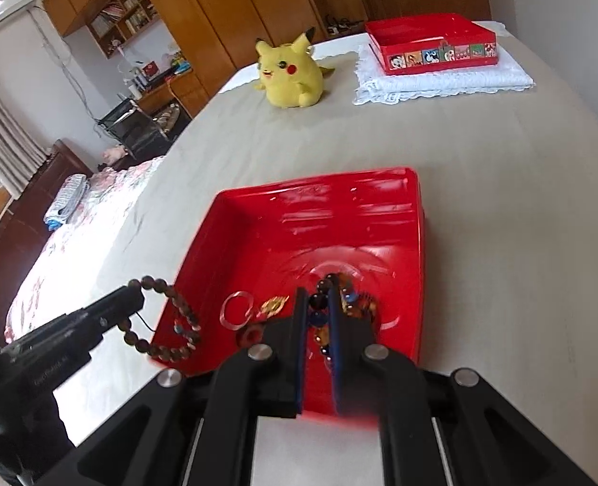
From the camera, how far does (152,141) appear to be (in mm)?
2109

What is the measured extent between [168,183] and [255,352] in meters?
0.624

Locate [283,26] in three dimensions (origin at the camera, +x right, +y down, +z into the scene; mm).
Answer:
(-133, -1464, 1584)

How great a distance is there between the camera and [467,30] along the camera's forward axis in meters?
0.451

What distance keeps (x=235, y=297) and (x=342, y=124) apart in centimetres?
33.4

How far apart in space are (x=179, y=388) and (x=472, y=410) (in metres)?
0.075

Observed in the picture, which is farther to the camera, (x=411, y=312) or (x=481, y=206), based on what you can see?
(x=481, y=206)

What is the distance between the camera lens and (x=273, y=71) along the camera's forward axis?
483 millimetres

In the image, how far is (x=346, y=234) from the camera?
0.332 metres

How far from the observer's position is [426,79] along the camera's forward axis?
1.359 feet

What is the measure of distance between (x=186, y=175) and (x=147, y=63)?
2.964 m

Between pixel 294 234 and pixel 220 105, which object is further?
pixel 220 105

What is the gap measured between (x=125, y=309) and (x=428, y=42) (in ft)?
1.920

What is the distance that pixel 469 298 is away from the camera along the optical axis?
0.231m

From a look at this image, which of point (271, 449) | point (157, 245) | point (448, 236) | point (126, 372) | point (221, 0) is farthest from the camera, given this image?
point (221, 0)

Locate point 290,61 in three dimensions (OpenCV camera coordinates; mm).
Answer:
(-20, -340, 471)

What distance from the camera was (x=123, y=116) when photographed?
71.65 inches

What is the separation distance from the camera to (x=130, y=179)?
169.8 cm

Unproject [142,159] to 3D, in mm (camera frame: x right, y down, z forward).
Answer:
(-1352, -694, 2169)

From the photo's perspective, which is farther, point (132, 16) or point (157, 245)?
point (132, 16)

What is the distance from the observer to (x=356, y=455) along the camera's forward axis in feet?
0.638

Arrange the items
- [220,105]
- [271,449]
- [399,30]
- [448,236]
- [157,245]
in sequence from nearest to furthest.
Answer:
[271,449] → [448,236] → [157,245] → [399,30] → [220,105]

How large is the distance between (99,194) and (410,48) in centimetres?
223.5
